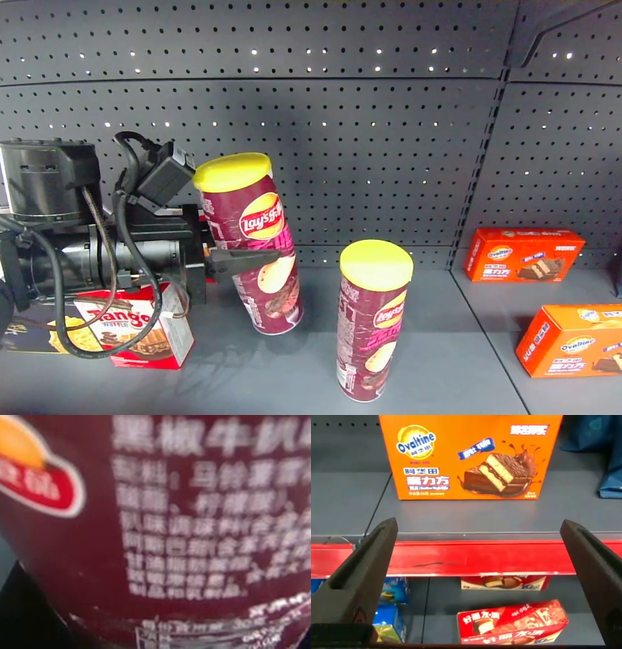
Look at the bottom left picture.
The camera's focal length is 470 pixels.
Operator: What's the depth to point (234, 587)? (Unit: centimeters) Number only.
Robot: 5.1
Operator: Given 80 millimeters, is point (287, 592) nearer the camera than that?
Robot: Yep.
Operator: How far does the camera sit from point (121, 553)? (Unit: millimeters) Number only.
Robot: 47
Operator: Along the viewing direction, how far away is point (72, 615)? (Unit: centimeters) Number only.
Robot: 6.6
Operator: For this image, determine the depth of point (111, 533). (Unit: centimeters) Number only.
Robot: 4.4
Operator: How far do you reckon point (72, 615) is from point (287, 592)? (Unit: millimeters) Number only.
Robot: 29
